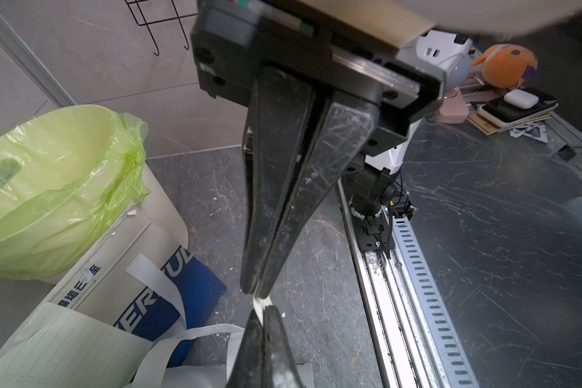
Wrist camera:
Would a camera move just long enough to touch the lined receipt be too short to touch the plush toy? Yes
For an observer way out past the lined receipt and the plush toy, facing the camera, which would be the background object, the lined receipt or the plush toy? The lined receipt
Printed on a clear overhead transparency and flipped over, which side of the plush toy would the lined receipt show up on, right or left? Right
Going straight to the plush toy from the lined receipt, does the wrist move toward the image's left or right side? Right
Scanning this photo from bottom to top, which do you reach first, the lined receipt or the plush toy? The lined receipt
